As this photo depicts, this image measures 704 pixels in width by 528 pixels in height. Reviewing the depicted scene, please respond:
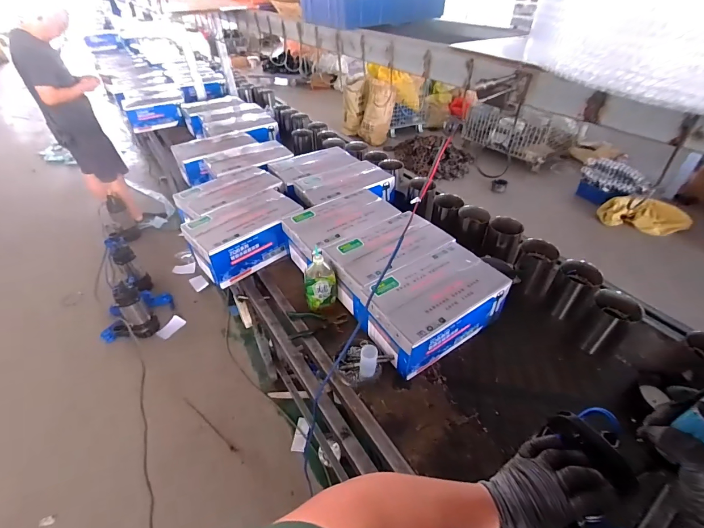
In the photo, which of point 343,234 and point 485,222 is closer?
point 343,234

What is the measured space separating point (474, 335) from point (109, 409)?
1885 mm

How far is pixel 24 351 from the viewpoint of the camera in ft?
6.73

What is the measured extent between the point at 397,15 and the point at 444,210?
748mm

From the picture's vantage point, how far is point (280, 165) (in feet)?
5.47

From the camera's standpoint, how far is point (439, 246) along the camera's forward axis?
1.15m

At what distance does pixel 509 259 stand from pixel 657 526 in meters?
0.84

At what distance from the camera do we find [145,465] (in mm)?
1530

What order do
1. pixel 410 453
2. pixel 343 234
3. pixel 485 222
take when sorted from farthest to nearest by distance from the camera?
pixel 485 222 → pixel 343 234 → pixel 410 453

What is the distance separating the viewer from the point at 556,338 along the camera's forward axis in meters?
1.10

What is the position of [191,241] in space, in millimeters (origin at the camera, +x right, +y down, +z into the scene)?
(-569, -82, 1207)

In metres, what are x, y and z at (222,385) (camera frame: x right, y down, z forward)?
(-0.705, 0.662, 1.848)

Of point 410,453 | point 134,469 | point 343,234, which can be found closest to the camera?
point 410,453

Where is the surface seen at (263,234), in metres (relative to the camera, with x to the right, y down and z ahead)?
(-0.334, -0.110, 1.277)

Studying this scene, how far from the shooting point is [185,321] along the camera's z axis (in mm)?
2211

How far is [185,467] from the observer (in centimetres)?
153.6

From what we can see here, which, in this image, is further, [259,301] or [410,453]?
[259,301]

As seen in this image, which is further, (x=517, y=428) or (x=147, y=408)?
(x=147, y=408)

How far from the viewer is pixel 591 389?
92.2 centimetres

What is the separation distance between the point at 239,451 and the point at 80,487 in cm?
70.6

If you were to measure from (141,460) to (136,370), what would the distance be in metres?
0.52

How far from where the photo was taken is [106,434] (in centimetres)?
170.4

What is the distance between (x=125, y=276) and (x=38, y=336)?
607 millimetres
